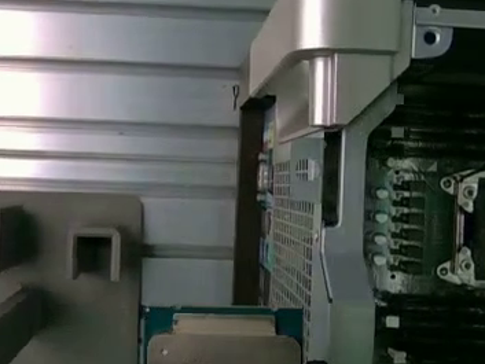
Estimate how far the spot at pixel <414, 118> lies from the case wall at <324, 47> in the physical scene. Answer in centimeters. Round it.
about 17 centimeters
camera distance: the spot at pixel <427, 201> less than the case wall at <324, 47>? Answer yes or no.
no
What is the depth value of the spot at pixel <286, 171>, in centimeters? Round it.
about 28 centimeters
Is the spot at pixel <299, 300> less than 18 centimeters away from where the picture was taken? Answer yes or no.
no
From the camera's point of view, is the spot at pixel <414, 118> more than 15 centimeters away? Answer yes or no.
yes
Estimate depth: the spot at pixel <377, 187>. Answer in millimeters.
about 352 millimeters
